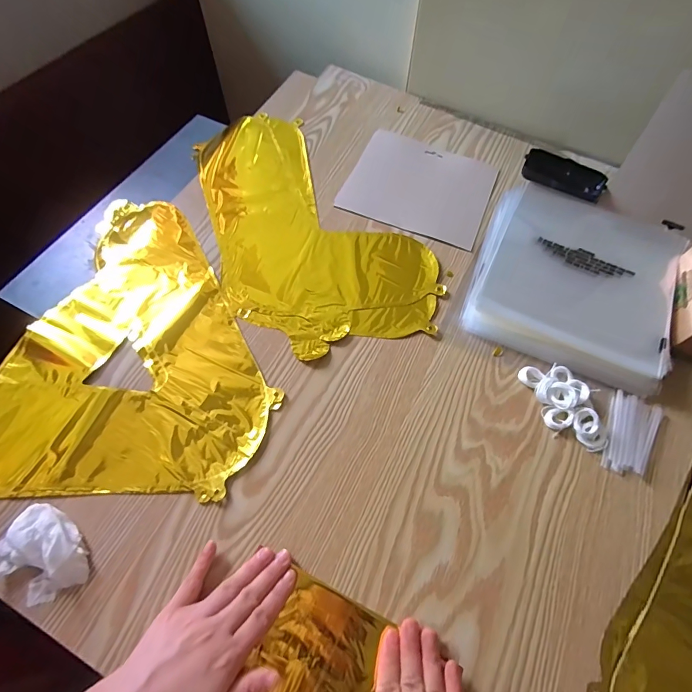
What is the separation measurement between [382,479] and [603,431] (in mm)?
234

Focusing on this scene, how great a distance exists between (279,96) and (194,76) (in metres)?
0.691

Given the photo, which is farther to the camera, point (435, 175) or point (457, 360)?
point (435, 175)

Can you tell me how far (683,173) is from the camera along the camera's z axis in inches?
20.01

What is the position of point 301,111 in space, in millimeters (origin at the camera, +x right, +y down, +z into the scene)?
(-72, -378, 644)

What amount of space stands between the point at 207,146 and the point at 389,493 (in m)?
0.572

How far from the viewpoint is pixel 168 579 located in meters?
0.347

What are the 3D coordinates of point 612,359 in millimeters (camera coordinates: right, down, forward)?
(291, 15, 435)

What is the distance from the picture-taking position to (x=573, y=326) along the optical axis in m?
0.461

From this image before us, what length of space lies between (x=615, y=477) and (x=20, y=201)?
45.26 inches

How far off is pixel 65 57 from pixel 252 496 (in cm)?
95.8

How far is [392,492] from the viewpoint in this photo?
0.383 meters

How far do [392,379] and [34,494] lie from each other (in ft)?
1.182

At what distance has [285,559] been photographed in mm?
347

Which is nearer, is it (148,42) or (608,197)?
(608,197)

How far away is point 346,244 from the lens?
52.0 cm

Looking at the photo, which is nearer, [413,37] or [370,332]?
[370,332]

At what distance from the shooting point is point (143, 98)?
3.420 ft

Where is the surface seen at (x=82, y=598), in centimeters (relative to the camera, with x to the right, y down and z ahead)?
(-22.3, 21.4, 33.8)

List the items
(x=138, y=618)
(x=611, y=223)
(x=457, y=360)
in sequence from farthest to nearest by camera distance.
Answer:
(x=611, y=223) → (x=457, y=360) → (x=138, y=618)

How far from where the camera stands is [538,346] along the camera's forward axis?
458mm

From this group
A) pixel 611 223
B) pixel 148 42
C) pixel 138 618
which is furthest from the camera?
pixel 148 42

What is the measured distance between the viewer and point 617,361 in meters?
0.432
